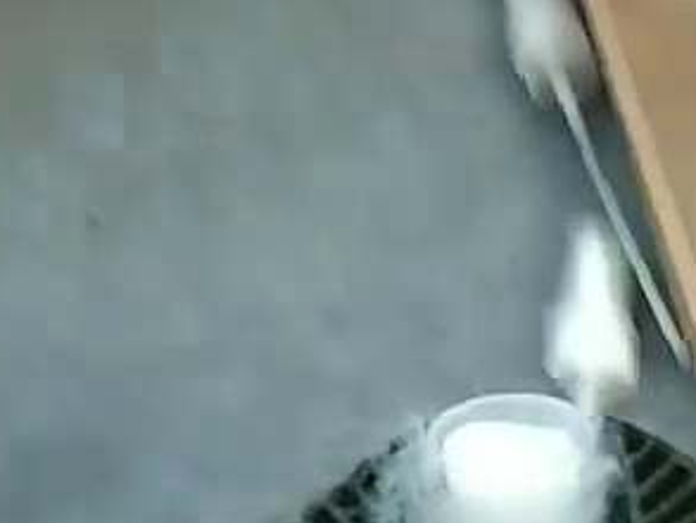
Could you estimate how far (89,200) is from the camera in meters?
0.357

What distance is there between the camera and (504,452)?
4.83 inches

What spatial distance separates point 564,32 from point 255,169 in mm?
105

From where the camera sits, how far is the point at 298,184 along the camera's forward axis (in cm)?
33.9

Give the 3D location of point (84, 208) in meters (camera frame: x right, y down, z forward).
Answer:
(-0.082, -0.017, 0.356)

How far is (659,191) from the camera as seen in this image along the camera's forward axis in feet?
0.865

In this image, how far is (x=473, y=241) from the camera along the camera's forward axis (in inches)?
12.49

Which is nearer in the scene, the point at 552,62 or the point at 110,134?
the point at 552,62

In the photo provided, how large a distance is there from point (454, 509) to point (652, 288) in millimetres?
190

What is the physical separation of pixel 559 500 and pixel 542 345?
187 millimetres

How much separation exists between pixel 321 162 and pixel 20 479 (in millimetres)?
129

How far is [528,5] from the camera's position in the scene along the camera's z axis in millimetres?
317

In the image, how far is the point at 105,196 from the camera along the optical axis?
14.00 inches

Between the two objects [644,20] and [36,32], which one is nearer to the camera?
[644,20]

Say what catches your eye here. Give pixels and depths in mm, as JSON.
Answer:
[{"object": "loose spray tops", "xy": [540, 3], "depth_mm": 315}]

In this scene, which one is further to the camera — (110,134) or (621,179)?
(110,134)

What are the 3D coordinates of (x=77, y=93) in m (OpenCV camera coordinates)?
(-0.087, -0.054, 0.371)

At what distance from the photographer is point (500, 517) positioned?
0.386 feet
